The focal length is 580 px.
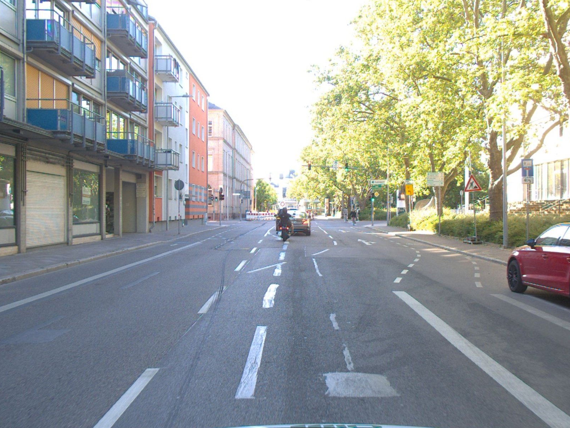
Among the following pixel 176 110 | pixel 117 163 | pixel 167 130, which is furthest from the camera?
pixel 167 130

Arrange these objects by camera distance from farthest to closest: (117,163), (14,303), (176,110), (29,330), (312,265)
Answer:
1. (176,110)
2. (117,163)
3. (312,265)
4. (14,303)
5. (29,330)

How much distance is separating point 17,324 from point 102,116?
2005cm

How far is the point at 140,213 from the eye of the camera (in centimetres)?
3474

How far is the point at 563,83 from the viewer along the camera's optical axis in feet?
59.5

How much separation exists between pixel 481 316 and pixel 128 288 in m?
6.92

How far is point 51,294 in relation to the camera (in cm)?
1103

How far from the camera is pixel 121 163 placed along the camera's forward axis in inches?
1131

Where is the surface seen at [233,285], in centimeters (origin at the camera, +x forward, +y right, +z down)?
(1190, -106, 141)

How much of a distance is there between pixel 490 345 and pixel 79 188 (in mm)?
23513

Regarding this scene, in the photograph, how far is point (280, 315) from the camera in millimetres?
8540

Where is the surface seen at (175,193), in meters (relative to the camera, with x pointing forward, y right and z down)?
(42.15, -7.96, -1.39)

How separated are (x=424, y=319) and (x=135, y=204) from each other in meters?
29.0

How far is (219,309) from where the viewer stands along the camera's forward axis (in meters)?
8.91

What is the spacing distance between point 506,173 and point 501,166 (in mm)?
672

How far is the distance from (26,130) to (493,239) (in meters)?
18.6

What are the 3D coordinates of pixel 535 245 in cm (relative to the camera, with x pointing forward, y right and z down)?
(1073, 474, 56)

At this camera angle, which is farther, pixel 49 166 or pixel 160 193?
pixel 160 193

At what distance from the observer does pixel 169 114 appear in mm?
35794

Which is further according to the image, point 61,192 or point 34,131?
point 61,192

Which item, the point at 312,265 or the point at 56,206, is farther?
the point at 56,206

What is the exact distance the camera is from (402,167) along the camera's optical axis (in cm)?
4473

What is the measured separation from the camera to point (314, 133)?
47.5 m
